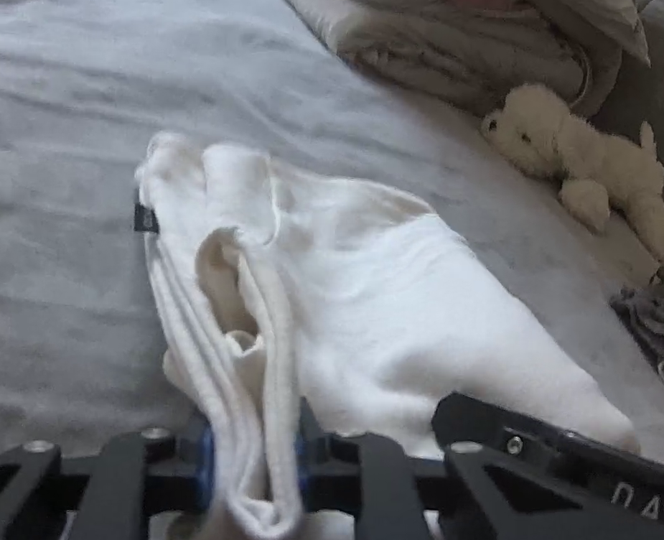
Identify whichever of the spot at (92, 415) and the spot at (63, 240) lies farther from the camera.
The spot at (63, 240)
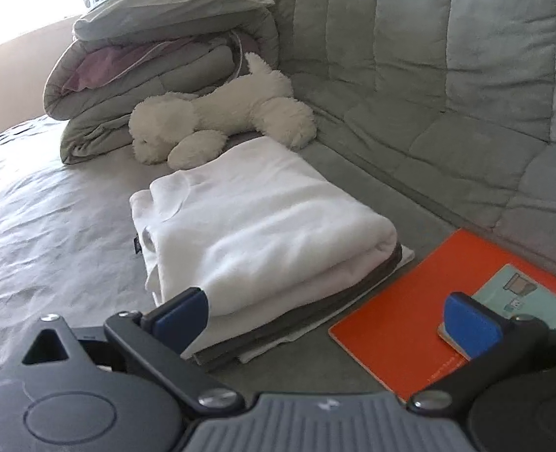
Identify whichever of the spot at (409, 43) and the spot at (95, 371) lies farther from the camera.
The spot at (409, 43)
